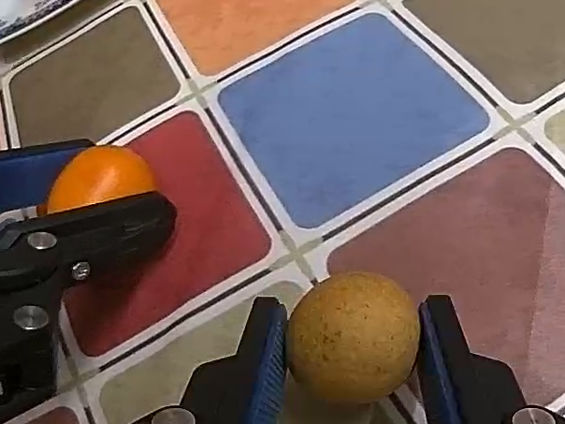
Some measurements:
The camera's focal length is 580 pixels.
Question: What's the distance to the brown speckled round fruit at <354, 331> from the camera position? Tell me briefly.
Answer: The range from the camera to the brown speckled round fruit at <354, 331> is 10.0 centimetres.

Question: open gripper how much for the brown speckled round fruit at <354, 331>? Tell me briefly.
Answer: The real width of the brown speckled round fruit at <354, 331> is roughly 2.4 centimetres.

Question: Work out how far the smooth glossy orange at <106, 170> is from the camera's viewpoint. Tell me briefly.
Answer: The smooth glossy orange at <106, 170> has a depth from the camera of 15.4 centimetres.

